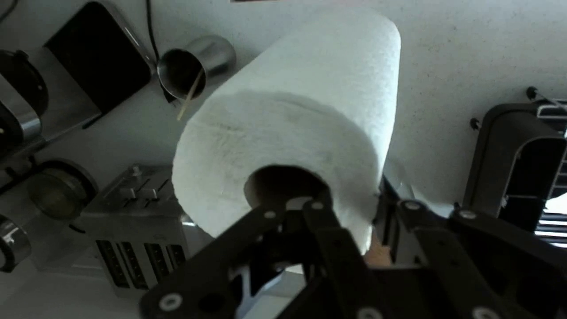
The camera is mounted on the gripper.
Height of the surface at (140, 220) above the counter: 19 centimeters
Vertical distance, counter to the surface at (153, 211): 18 centimeters
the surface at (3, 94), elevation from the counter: 32 centimeters
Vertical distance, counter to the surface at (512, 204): 18 centimeters
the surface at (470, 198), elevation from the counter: 8 centimeters
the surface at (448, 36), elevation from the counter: 0 centimeters
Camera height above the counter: 63 centimeters
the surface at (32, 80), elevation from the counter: 24 centimeters
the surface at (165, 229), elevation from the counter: 19 centimeters
